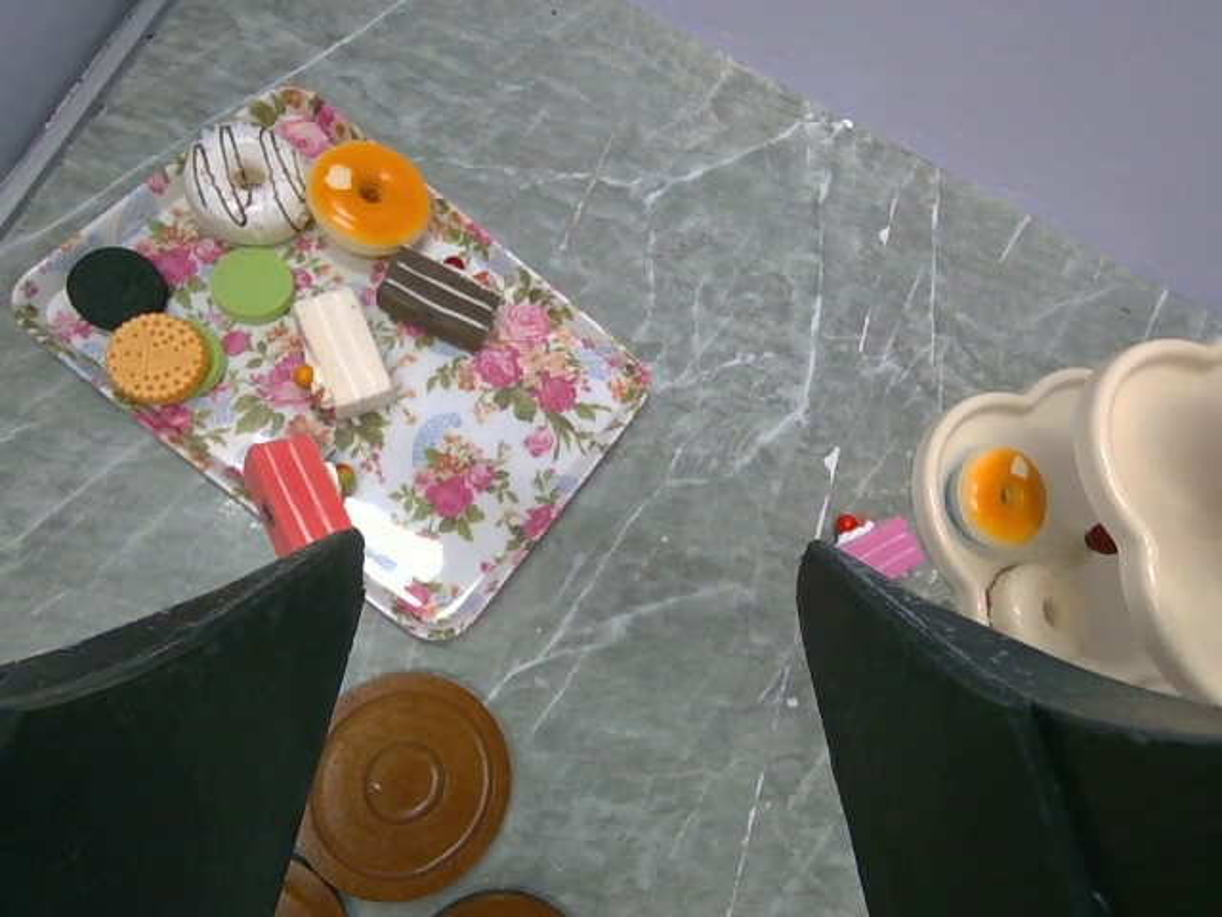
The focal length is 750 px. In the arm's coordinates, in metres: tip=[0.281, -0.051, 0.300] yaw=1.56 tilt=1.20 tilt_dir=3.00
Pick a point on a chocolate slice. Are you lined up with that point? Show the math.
Chocolate slice: pixel (426, 295)
Spot straight below the gripper: (441, 638)
Offset right in the image: about -0.024 m
Offset up in the image: about 0.191 m
Image right, in the arm's axes = (cos(yaw), sin(yaw)) = (cos(1.56), sin(1.56)) = (0.011, 1.000)
Image up, in the arm's axes = (-sin(yaw), cos(yaw)) = (-1.000, 0.011)
Move = offset right * image right + offset up * image up = -0.024 * (0.011, 1.000) + 0.191 * (-1.000, 0.011) = (-0.191, -0.022) m
New position = tip + move = (0.281, -0.051) + (-0.191, -0.022) = (0.090, -0.073) m
Length of the move = sqrt((-0.191)^2 + (-0.022)^2) = 0.192 m
Lined up (within 0.02 m)? 0.192 >= 0.02, so no
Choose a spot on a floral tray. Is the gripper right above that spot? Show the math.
Floral tray: pixel (493, 434)
Spot straight below the gripper: (441, 638)
Offset right in the image: about 0.023 m
Offset up in the image: about 0.120 m
Image right, in the arm's axes = (cos(yaw), sin(yaw)) = (cos(1.56), sin(1.56)) = (0.011, 1.000)
Image up, in the arm's axes = (-sin(yaw), cos(yaw)) = (-1.000, 0.011)
Move = offset right * image right + offset up * image up = 0.023 * (0.011, 1.000) + 0.120 * (-1.000, 0.011) = (-0.120, 0.024) m
New position = tip + move = (0.281, -0.051) + (-0.120, 0.024) = (0.161, -0.027) m
Length of the move = sqrt((-0.120)^2 + 0.024^2) = 0.122 m
Lined up (within 0.02 m)? 0.122 >= 0.02, so no
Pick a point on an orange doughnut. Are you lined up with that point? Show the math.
Orange doughnut: pixel (367, 195)
Spot straight below the gripper: (441, 638)
Offset right in the image: about -0.064 m
Offset up in the image: about 0.252 m
Image right, in the arm's axes = (cos(yaw), sin(yaw)) = (cos(1.56), sin(1.56)) = (0.011, 1.000)
Image up, in the arm's axes = (-sin(yaw), cos(yaw)) = (-1.000, 0.011)
Move = offset right * image right + offset up * image up = -0.064 * (0.011, 1.000) + 0.252 * (-1.000, 0.011) = (-0.253, -0.061) m
New position = tip + move = (0.281, -0.051) + (-0.253, -0.061) = (0.028, -0.112) m
Length of the move = sqrt((-0.253)^2 + (-0.061)^2) = 0.260 m
Lined up (within 0.02 m)? 0.260 >= 0.02, so no
